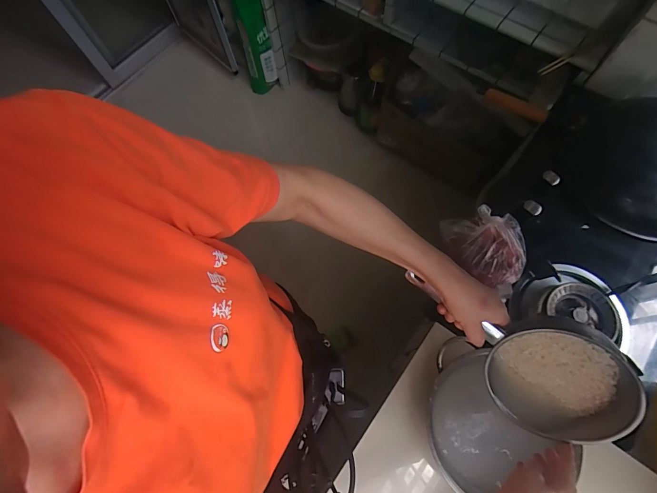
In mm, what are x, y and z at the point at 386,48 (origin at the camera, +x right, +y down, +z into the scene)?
(210, -720, 1226)

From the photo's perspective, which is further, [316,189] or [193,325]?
[316,189]

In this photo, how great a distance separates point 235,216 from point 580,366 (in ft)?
1.503

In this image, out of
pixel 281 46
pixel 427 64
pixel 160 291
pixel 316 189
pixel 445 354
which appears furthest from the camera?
pixel 281 46

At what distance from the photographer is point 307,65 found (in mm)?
1724

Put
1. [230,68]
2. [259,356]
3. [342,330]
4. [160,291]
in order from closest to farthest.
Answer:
[160,291]
[259,356]
[342,330]
[230,68]

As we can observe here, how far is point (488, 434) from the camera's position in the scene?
0.547m

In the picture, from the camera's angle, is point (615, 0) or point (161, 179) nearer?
point (161, 179)

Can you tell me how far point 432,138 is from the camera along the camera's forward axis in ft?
4.695

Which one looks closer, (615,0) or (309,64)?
(615,0)

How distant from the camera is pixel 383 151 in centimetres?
172.4

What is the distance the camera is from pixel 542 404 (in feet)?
1.488

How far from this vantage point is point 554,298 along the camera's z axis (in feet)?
2.056

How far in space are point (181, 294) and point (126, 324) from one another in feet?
0.133

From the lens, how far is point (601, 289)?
25.75 inches

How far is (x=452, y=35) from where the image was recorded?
106.0 cm

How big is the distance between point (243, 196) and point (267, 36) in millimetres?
1665

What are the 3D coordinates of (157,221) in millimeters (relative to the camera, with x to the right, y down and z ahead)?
(-112, -16, 222)

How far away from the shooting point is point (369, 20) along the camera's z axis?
3.771 feet

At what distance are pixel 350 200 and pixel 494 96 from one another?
66.6cm

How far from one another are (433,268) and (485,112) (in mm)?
1068

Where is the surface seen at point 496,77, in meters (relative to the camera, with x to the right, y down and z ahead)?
(0.494, -0.497, 0.993)

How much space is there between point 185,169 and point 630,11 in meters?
1.075
